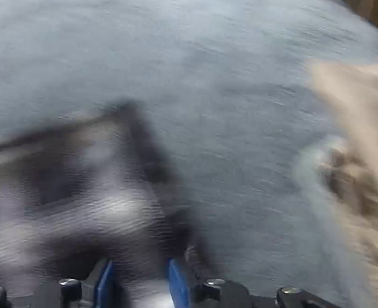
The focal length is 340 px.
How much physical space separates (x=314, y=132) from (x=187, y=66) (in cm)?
10.5

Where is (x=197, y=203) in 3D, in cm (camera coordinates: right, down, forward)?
(0.4, 2.4, 17.2)

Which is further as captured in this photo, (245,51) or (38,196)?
(245,51)

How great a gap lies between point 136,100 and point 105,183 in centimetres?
7.0

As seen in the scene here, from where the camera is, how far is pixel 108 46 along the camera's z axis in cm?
27.0

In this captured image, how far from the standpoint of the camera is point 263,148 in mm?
202

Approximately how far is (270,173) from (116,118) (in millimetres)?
98

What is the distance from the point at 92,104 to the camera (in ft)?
0.715

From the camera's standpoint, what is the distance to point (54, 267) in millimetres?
142

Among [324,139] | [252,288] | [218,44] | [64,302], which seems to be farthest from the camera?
[218,44]

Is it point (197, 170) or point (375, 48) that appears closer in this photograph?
point (197, 170)

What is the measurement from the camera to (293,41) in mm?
307

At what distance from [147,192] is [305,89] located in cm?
15.1

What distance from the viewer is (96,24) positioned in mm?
299

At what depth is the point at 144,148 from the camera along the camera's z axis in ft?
0.638

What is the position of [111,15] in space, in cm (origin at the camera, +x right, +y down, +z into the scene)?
(-7.1, -13.7, 31.2)

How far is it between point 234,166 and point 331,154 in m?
0.063

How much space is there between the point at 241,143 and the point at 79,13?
0.735 feet

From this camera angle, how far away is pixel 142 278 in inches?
5.63

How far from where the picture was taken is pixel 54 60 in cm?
25.3

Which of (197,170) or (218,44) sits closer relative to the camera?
(197,170)

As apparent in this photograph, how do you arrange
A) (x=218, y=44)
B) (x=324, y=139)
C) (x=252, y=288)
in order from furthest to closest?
(x=218, y=44)
(x=324, y=139)
(x=252, y=288)

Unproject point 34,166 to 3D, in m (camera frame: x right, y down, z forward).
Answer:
(-0.087, 0.006, 0.180)
